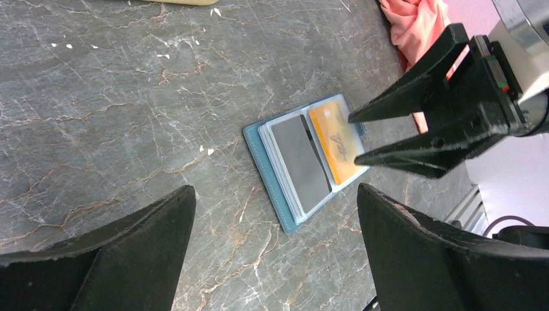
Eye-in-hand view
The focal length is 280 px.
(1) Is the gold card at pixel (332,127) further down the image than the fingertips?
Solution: No.
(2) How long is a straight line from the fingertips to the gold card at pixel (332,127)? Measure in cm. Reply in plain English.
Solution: The separation between the fingertips and the gold card at pixel (332,127) measures 17.3cm.
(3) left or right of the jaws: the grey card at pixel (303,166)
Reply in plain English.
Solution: In the photo, the grey card at pixel (303,166) is found to the right of the gripper.
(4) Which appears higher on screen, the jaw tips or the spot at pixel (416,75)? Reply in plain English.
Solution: The spot at pixel (416,75) is higher in the image.
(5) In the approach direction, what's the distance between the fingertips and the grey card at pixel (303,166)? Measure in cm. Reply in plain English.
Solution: The approach-axis offset between the TCP and the grey card at pixel (303,166) is 7.9cm.
